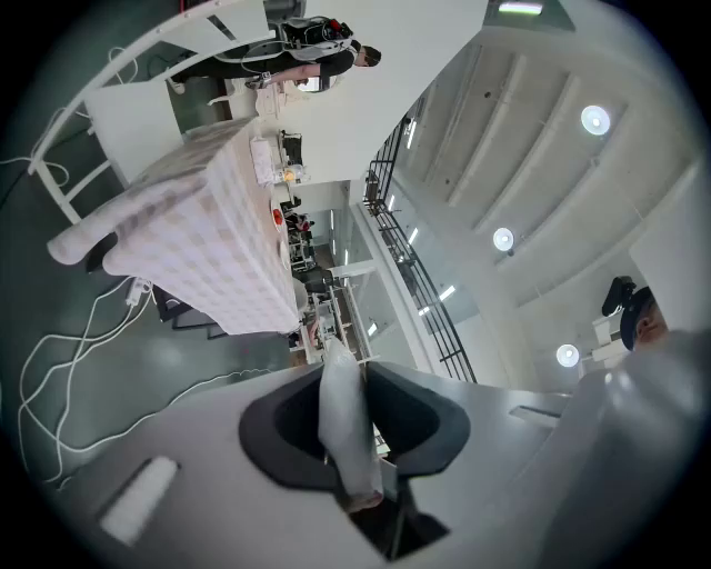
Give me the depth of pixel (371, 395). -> 0.09 metres
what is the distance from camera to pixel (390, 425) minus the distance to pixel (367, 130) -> -2.00 metres
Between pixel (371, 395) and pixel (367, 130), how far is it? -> 3.10 metres
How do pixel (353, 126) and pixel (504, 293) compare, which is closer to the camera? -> pixel (353, 126)
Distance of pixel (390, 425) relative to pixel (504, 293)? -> 5.23 metres
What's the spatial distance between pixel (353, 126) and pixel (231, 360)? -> 3.20 metres
